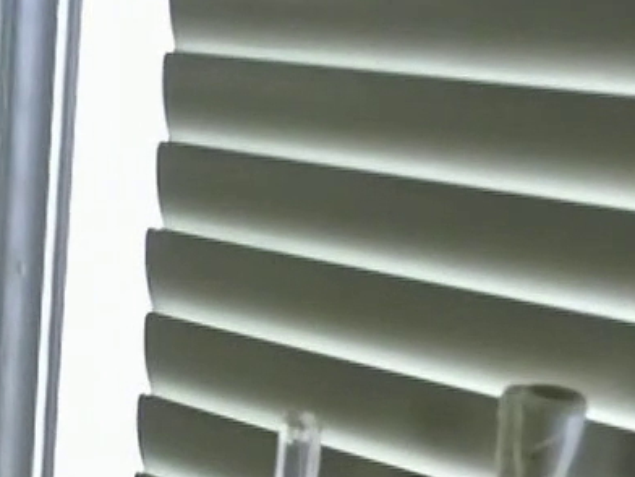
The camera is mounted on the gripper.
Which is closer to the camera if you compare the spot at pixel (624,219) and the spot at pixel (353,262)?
the spot at pixel (624,219)
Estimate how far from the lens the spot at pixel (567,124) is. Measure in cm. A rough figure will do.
22 cm
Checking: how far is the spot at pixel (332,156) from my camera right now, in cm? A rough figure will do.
25 cm
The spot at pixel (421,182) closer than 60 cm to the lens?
yes
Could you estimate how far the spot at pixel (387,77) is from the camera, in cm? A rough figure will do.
24 cm
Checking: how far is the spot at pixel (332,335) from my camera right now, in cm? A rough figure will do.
26 cm
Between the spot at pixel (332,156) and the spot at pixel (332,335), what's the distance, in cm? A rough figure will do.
4 cm
